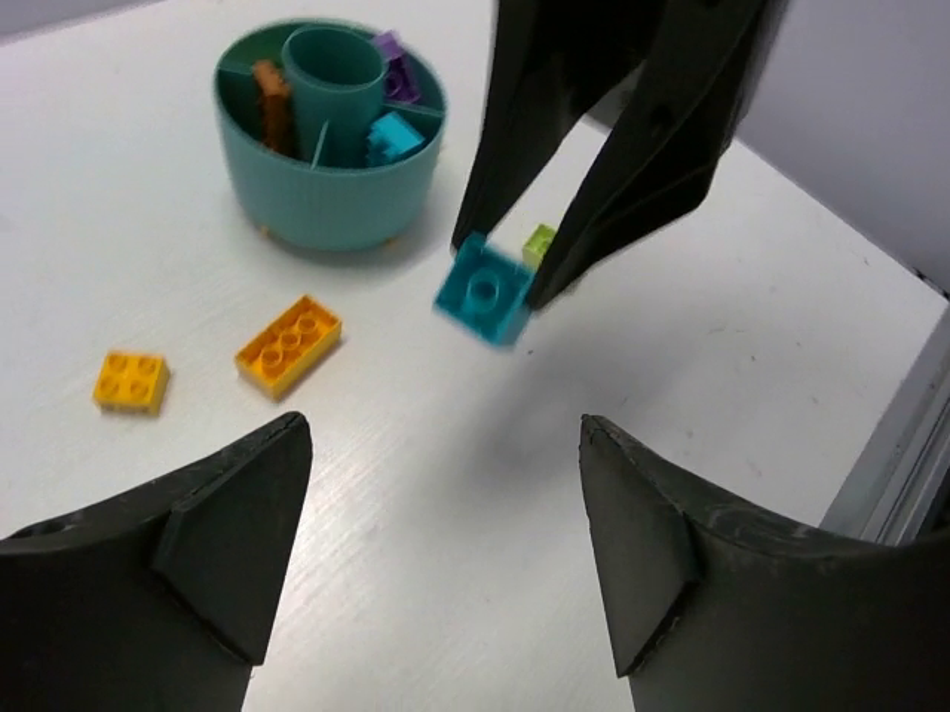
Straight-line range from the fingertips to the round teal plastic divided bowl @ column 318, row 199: 255 mm.
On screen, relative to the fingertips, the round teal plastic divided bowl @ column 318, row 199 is higher.
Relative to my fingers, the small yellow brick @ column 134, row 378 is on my left.
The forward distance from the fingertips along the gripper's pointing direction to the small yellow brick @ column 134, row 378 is 122 mm.
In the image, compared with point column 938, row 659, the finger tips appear higher.
